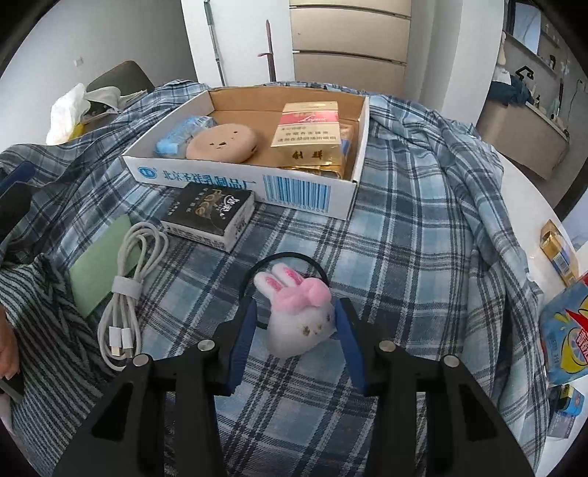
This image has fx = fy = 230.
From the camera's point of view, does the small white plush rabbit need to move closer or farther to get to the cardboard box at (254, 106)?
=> Farther
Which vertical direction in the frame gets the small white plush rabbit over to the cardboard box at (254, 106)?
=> Up
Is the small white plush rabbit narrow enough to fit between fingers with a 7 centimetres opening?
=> Yes
